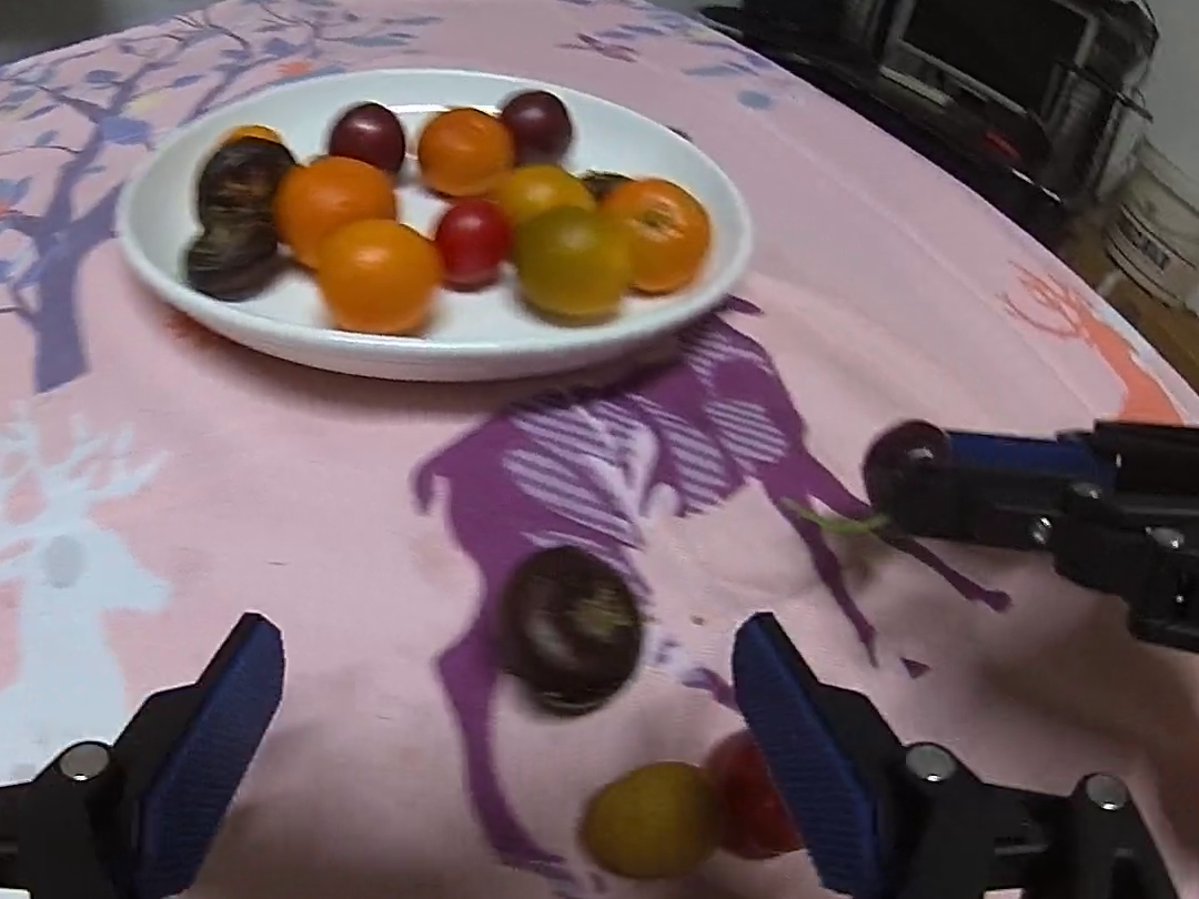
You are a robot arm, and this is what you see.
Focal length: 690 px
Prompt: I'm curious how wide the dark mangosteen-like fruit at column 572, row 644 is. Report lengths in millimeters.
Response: approximately 36 mm

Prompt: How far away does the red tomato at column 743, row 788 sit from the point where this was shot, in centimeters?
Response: approximately 12.1 cm

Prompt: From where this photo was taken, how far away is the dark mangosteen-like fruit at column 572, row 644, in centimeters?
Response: approximately 13.8 cm

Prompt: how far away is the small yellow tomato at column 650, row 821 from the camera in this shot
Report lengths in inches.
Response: approximately 4.5 in

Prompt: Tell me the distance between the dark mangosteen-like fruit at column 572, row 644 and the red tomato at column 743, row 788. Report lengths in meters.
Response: approximately 0.048 m

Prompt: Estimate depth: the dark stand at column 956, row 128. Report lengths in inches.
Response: approximately 32.3 in

